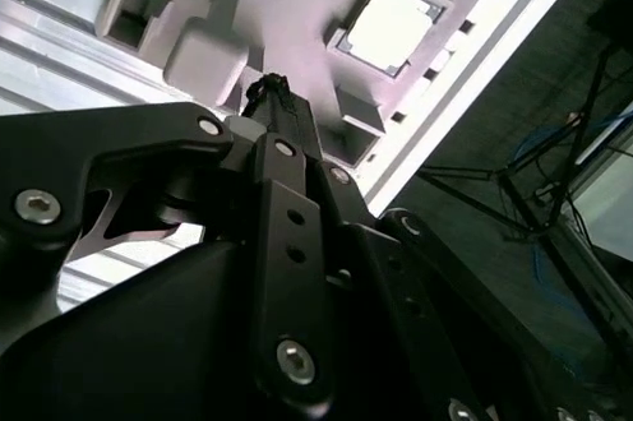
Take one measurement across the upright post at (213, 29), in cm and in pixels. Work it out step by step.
Actual size ≈ 2.5 cm
Opposite edges: (191, 18), (247, 46)
Apparent size = √((247 − 191)² + (46 − 18)²) = 63 px
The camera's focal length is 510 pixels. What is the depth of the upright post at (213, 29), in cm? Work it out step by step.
Distance from the camera = focal length × actual size ÷ apparent size = 510 × 2.5 ÷ 63 = 20.2 cm
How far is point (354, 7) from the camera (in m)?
0.333
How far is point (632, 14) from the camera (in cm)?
111.4
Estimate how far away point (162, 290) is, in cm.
7.5
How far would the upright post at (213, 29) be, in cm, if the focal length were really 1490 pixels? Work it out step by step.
Distance from the camera = focal length × actual size ÷ apparent size = 1490 × 2.5 ÷ 63 = 59.1 cm
